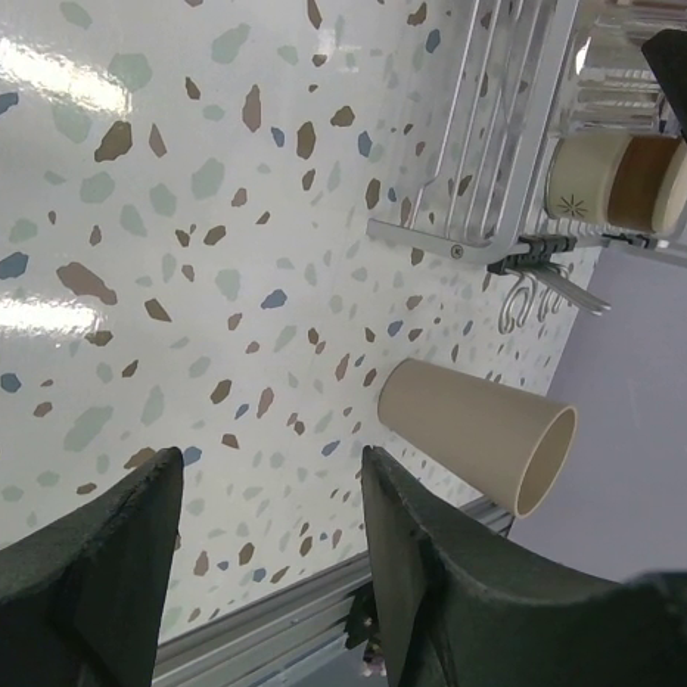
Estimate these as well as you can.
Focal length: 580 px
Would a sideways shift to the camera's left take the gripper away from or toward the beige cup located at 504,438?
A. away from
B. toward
A.
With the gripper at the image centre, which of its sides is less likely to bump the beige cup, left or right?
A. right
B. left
B.
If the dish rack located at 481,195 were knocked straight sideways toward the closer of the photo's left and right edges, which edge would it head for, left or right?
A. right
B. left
A.
